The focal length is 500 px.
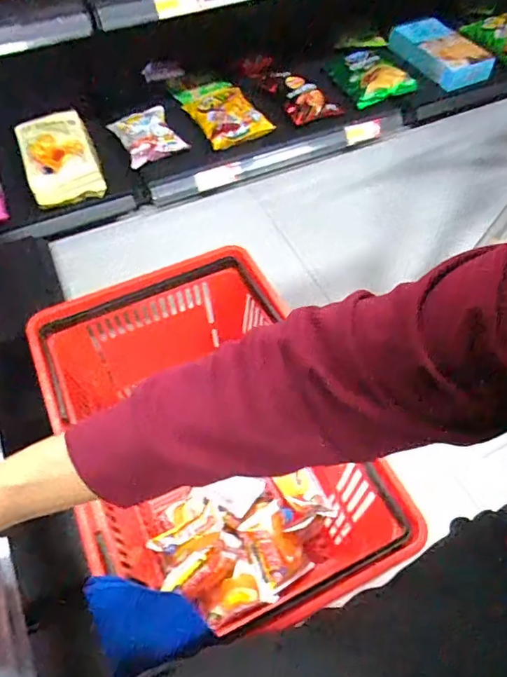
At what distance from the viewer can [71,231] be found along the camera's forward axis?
3.620 ft

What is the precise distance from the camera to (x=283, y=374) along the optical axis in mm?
325

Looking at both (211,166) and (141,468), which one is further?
(211,166)

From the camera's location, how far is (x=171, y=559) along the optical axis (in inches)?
27.02

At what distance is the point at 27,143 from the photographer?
40.51 inches

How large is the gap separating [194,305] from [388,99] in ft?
2.470

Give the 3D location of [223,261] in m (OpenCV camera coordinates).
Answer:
(-0.044, -0.114, 0.747)

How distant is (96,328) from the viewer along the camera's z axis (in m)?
0.733

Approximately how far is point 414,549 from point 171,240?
0.920m

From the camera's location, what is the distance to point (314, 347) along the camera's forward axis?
328 mm

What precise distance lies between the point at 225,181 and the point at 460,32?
684mm

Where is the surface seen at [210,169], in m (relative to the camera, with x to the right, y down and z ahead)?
(-0.094, -0.369, 1.101)

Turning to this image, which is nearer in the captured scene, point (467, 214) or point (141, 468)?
point (141, 468)

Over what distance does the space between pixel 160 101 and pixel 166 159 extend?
173 mm

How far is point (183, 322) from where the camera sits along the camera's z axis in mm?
805

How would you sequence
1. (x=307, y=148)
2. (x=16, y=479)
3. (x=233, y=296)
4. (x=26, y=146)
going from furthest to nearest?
(x=307, y=148)
(x=26, y=146)
(x=233, y=296)
(x=16, y=479)

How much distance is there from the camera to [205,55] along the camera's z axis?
1149 mm

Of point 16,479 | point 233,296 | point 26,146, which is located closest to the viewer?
point 16,479

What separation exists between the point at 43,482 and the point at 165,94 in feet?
3.488

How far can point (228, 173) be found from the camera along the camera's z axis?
1115 mm

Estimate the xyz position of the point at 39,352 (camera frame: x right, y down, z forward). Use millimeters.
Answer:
(-271, 17, 637)

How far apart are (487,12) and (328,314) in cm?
127.2
